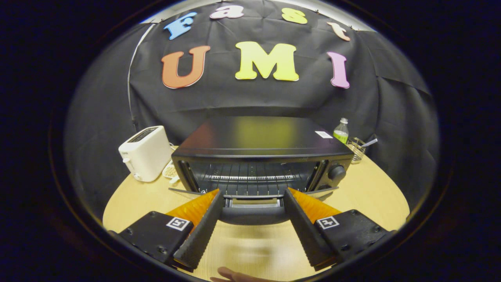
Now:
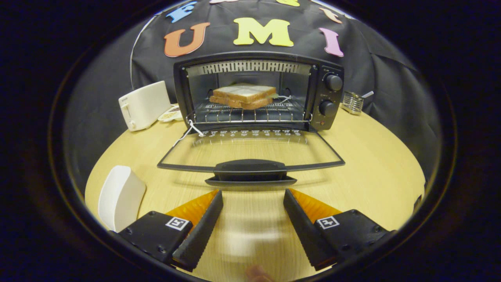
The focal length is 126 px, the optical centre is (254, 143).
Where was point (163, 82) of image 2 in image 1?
[161, 128]
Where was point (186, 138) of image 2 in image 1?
hidden
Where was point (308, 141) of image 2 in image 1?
hidden
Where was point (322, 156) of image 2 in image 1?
hidden
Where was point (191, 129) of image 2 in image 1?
hidden
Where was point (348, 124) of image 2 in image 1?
[345, 182]
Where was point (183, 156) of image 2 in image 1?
hidden
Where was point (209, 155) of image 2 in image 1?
[221, 231]
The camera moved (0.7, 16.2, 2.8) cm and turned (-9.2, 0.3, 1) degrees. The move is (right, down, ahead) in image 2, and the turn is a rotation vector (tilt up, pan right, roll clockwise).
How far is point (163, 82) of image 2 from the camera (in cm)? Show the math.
Same point in image 1: (161, 128)
Lens distortion: too large to triangulate
Estimated depth ≈ 34.0 cm
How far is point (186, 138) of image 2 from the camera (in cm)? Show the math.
Same point in image 1: hidden, so can't triangulate
Estimated depth ≈ 24.7 cm
